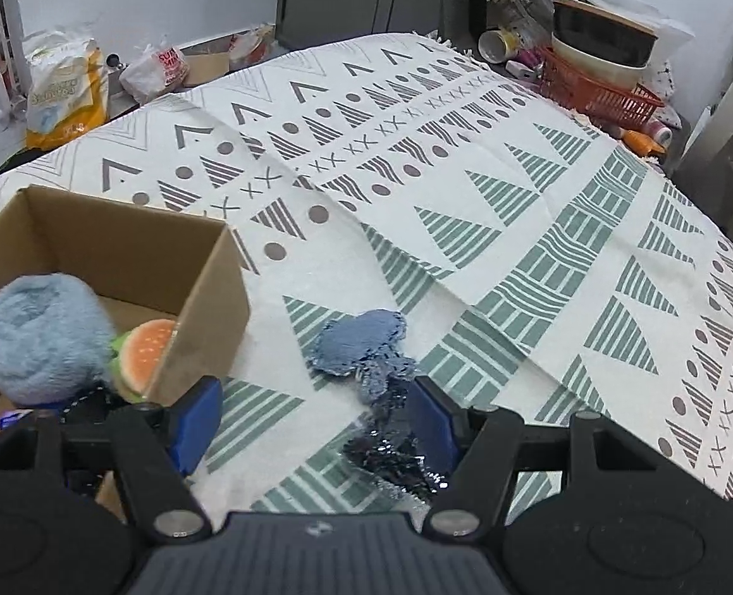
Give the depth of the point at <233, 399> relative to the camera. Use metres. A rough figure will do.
approx. 0.27 metres
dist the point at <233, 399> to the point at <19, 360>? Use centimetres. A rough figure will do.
approx. 13 centimetres
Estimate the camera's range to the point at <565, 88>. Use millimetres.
approx. 562 millimetres
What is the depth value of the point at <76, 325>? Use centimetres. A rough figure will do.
approx. 21 centimetres
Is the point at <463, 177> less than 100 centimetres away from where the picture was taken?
yes
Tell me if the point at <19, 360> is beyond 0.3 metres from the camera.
no
